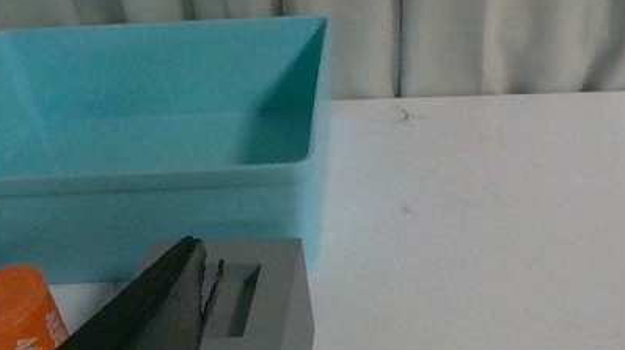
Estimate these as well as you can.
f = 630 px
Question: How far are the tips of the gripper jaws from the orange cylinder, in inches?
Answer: 12 inches.

